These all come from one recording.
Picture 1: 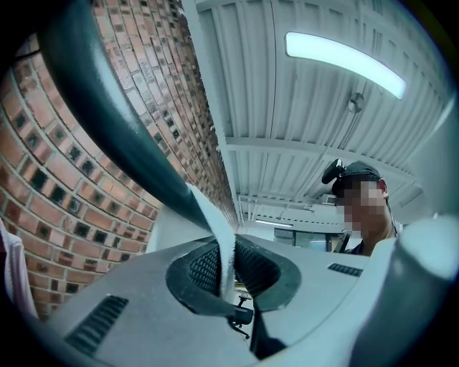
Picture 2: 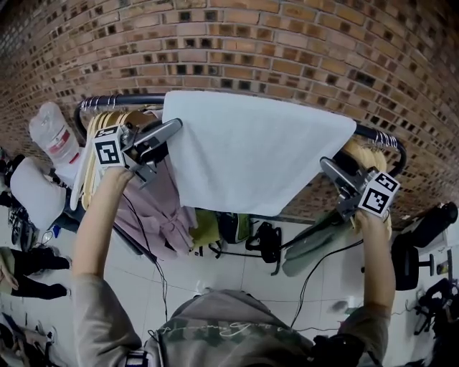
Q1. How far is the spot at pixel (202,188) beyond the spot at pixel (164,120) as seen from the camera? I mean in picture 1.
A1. 493 millimetres

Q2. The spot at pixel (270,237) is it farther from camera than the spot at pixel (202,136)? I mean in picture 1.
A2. yep

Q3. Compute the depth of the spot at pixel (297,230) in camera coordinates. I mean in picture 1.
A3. 3697 millimetres

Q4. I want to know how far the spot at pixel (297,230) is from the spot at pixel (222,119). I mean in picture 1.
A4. 4612 millimetres

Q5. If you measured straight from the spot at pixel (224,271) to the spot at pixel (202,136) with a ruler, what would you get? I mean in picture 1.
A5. 887 millimetres

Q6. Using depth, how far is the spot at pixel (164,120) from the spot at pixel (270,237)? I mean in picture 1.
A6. 4198 millimetres

